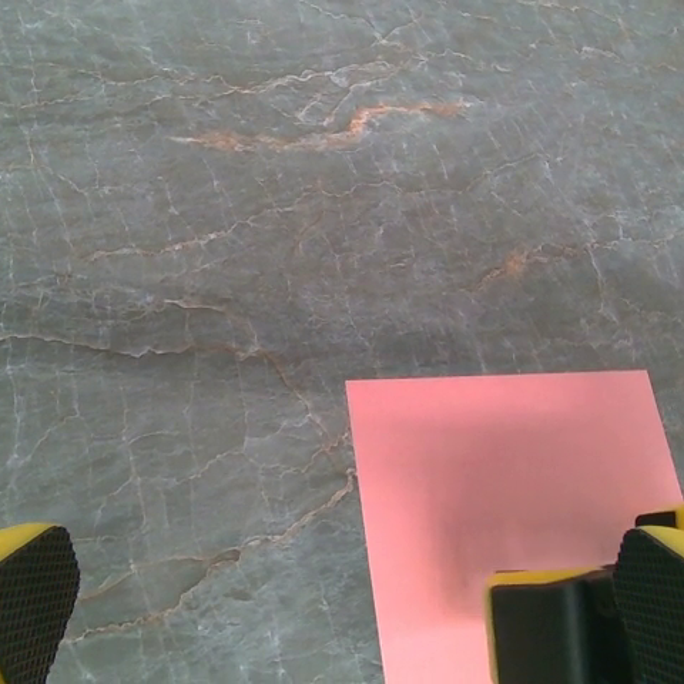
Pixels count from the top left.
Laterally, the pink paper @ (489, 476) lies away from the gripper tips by seven centimetres right.
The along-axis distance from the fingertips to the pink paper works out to fourteen centimetres.
